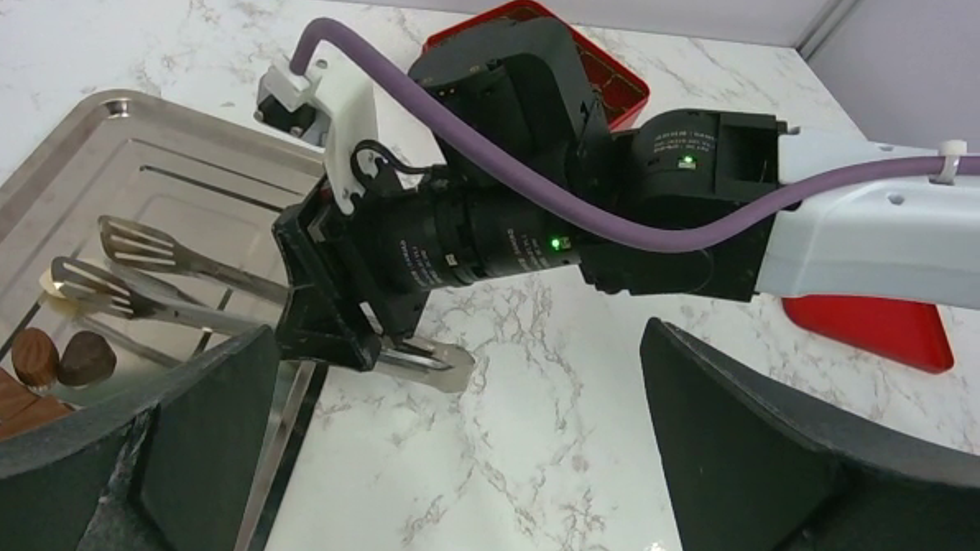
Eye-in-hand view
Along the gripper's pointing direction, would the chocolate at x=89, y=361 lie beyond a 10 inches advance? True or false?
false
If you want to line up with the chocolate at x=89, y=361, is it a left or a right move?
left
